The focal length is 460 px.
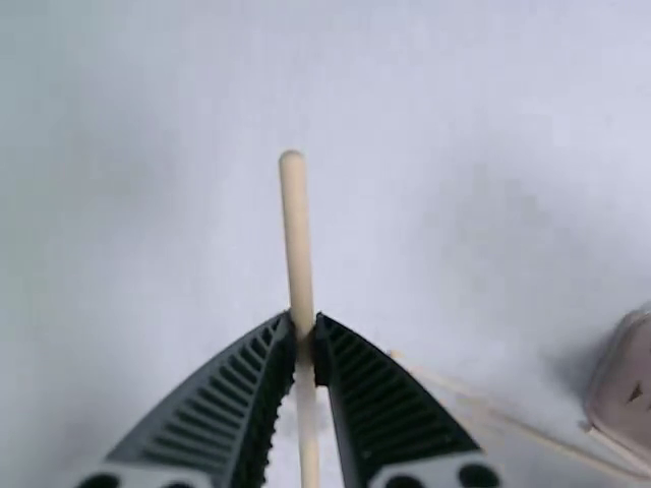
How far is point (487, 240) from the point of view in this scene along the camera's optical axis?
0.875ft

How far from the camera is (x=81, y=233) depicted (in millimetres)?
269

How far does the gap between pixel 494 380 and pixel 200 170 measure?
207 mm

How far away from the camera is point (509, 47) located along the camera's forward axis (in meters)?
0.28

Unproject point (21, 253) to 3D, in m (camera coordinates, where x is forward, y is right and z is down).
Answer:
(0.269, -0.177, 0.005)

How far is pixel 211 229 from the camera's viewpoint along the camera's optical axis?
0.27 m

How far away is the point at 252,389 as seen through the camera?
0.10 meters

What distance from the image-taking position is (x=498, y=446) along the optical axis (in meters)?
0.25

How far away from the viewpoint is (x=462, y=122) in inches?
10.75

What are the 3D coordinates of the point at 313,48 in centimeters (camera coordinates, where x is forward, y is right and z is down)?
(27.7, -0.7, -11.9)

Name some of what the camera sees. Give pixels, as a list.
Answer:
- single wooden chopstick [294,234]

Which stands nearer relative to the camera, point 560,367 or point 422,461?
point 422,461

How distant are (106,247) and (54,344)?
0.06 meters

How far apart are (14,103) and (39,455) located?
8.10 inches

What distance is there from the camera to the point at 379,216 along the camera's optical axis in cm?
26.9

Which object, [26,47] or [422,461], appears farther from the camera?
[26,47]

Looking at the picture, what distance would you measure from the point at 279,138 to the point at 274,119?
0.01m
